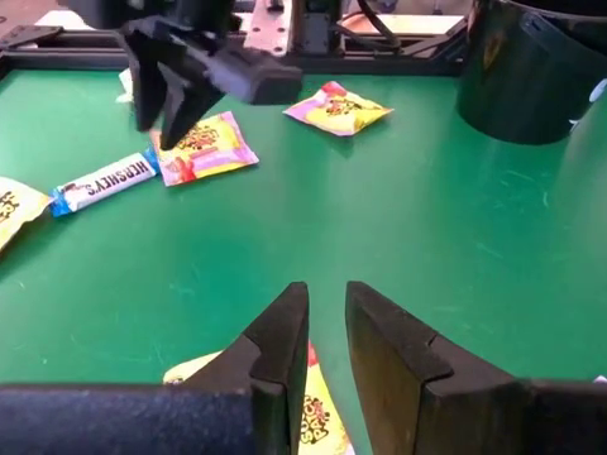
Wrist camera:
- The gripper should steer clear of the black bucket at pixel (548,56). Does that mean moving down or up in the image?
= down
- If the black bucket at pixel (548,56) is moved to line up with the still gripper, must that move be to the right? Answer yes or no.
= no
